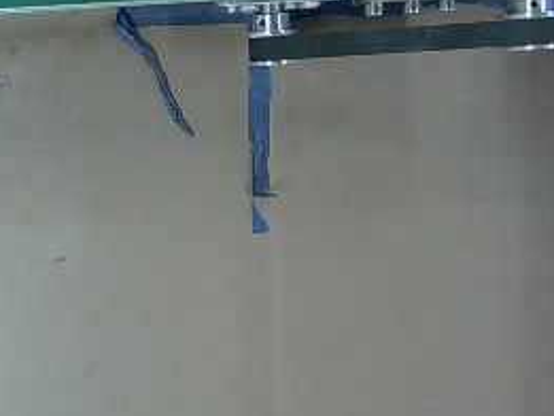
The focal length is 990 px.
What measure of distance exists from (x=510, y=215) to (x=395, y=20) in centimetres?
12.7

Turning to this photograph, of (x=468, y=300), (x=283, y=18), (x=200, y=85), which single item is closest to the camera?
(x=283, y=18)

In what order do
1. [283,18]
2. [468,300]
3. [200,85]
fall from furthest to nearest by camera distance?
[468,300]
[200,85]
[283,18]

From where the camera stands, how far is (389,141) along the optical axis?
1.509 feet

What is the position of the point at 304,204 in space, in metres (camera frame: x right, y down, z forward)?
(0.013, -0.002, 0.460)

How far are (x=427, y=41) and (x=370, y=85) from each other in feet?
0.220

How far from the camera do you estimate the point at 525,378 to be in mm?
484

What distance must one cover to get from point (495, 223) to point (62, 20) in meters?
0.221

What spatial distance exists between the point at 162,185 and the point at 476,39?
0.508 ft

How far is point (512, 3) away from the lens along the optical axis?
38.5 cm

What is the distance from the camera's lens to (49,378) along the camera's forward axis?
459 millimetres

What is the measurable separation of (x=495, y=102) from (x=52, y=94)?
204 millimetres

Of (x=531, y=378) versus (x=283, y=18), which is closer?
(x=283, y=18)

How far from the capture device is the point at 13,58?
17.12 inches

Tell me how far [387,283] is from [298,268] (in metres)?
0.042

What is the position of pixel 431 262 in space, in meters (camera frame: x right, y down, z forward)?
(0.071, 0.025, 0.471)

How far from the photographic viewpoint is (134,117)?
17.53 inches

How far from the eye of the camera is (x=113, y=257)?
45.4 centimetres

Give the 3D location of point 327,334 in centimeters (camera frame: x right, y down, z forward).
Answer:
(2.3, 5.8, 47.1)

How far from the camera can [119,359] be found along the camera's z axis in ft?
1.515

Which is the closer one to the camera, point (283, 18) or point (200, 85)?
point (283, 18)

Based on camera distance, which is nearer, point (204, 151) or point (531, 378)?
point (204, 151)

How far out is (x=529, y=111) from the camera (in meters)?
0.465
